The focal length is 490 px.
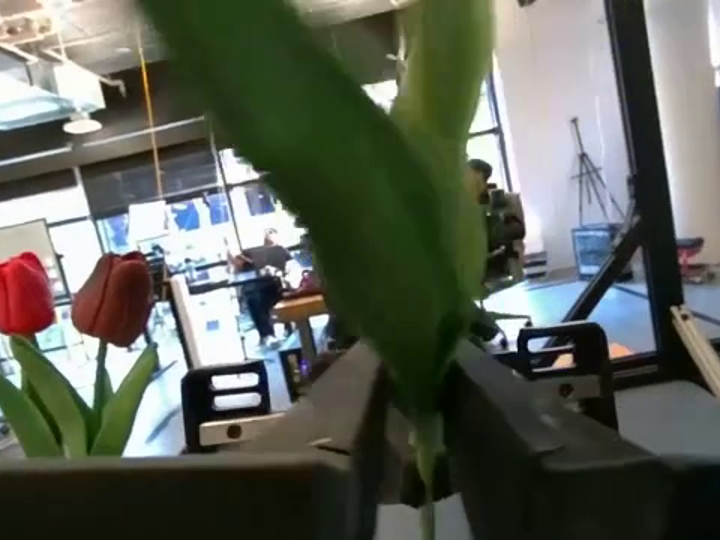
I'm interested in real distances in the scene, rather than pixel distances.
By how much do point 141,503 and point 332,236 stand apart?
52 millimetres

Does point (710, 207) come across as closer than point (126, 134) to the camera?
Yes

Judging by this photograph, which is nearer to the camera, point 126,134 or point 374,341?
point 374,341

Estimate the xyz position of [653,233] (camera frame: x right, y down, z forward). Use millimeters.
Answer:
(397, -50, 649)

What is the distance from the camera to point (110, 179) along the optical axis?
4.62 meters

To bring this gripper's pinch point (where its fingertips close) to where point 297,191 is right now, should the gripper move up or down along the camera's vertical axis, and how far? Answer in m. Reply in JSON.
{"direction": "up", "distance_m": 0.032}

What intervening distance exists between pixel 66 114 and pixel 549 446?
203.37 inches

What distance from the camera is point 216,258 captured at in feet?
14.78

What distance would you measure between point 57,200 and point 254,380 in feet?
17.36

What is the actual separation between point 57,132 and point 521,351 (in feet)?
17.54

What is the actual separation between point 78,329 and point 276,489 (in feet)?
0.84

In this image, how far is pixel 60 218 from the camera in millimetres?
4635

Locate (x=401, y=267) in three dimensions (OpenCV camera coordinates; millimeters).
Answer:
(7, 0, 83)

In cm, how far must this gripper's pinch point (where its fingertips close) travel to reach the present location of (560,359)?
13.2

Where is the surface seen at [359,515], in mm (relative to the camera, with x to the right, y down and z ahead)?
(0, 33, 65)

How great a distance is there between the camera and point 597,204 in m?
4.54

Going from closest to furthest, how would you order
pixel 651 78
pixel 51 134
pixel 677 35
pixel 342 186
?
pixel 342 186 < pixel 651 78 < pixel 677 35 < pixel 51 134

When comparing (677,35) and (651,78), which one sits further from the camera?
(677,35)

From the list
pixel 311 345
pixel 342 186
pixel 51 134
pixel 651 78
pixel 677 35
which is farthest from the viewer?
pixel 51 134

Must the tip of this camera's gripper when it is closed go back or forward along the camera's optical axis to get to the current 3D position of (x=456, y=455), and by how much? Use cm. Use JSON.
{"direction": "back", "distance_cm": 1.9}

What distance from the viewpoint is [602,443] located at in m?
0.06

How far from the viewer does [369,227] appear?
80 millimetres

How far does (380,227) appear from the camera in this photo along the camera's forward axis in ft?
0.26

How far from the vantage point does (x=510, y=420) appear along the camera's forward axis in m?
0.07

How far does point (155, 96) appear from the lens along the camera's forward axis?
4.48 metres

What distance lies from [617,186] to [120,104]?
4.68 metres

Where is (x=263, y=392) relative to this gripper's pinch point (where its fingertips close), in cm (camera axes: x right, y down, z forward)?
(-5.3, 3.3, 10.3)
